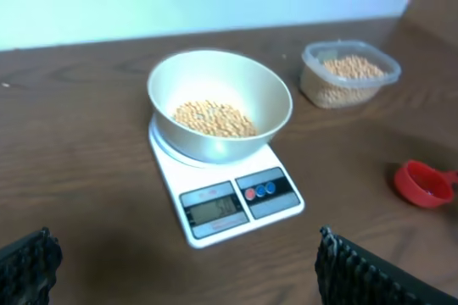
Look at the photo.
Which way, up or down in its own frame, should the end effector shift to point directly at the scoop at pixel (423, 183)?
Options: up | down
down
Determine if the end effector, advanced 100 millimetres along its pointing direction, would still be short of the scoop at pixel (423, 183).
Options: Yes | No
Yes
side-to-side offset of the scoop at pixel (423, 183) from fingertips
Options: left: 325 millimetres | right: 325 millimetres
right: 325 millimetres
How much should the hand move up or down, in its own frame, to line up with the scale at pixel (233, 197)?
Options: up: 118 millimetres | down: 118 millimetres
down: 118 millimetres
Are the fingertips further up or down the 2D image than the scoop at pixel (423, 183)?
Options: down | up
down
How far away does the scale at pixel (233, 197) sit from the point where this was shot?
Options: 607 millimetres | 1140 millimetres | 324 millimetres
324 millimetres
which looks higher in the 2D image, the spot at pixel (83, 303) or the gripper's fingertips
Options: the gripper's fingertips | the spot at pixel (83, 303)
the gripper's fingertips
